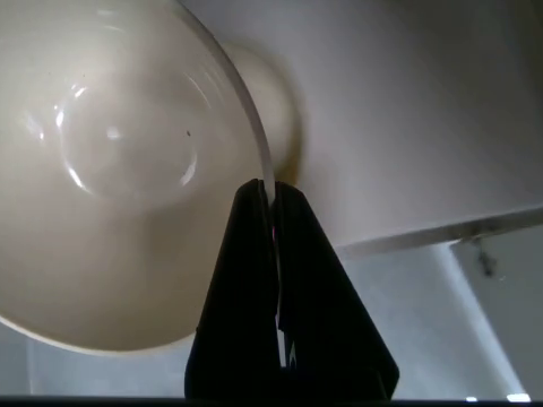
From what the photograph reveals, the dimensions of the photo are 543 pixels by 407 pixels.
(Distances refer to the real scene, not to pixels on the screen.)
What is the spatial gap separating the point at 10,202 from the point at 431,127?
0.745 feet

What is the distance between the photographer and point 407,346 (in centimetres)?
59.9

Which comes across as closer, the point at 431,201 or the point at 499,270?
the point at 431,201

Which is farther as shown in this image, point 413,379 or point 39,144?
point 413,379

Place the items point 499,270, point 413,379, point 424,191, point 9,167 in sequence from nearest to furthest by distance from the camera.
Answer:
point 9,167
point 424,191
point 499,270
point 413,379

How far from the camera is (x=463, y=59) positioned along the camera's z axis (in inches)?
8.44

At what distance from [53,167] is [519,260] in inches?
13.91

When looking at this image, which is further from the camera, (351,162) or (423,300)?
(423,300)

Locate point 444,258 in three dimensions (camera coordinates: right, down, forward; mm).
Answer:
(269, 86, 603)

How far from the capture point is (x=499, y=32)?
211 mm

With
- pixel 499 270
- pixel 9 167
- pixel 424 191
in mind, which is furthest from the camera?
pixel 499 270

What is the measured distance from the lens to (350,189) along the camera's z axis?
229 mm

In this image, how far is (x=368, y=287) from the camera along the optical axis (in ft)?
2.058

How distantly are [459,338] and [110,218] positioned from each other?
575 mm

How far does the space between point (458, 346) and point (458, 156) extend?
472mm

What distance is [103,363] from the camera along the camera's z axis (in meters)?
0.725

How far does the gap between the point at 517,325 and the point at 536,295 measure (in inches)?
3.32

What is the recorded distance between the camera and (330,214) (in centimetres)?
23.3

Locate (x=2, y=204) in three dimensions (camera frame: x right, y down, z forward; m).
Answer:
(-0.129, 0.000, 0.166)

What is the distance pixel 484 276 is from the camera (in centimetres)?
41.6

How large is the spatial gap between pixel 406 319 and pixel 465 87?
1.555 feet

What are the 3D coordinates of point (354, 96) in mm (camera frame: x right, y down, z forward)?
(50, -65, 230)

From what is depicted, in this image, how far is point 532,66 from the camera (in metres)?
0.209
